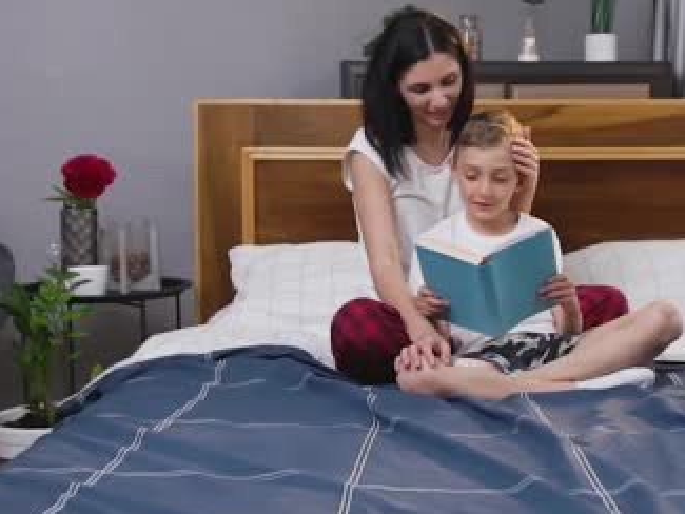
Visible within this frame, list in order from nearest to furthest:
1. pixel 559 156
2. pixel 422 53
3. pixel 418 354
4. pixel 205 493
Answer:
pixel 205 493 < pixel 418 354 < pixel 422 53 < pixel 559 156

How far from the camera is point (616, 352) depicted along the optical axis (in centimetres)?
161

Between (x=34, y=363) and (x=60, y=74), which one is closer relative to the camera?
(x=34, y=363)

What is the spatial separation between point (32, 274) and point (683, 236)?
70.7 inches

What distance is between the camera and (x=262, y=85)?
10.7 feet

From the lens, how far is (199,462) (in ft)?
4.13

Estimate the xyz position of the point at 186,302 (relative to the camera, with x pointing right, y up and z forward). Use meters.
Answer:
(-0.46, -0.13, 3.32)

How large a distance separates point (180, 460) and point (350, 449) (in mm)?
196

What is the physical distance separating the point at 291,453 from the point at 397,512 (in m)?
0.26

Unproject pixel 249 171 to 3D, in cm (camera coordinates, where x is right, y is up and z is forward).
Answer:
(-21, 20, 255)

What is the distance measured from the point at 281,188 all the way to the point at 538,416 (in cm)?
129

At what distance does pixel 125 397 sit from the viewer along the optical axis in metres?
1.67

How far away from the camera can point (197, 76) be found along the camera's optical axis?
3.22 m

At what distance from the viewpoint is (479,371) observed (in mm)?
1555

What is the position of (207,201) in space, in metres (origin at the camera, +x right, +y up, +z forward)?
(-0.31, 0.13, 2.58)

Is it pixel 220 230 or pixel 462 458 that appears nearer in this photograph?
pixel 462 458

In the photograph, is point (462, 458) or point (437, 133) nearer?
point (462, 458)

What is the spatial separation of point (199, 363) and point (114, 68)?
1.53m

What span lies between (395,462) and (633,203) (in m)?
1.42

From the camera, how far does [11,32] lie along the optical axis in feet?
10.0

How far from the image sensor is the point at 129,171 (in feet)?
10.5

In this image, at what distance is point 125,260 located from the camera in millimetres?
2752

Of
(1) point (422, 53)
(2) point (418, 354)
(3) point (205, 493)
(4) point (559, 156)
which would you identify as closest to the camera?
(3) point (205, 493)
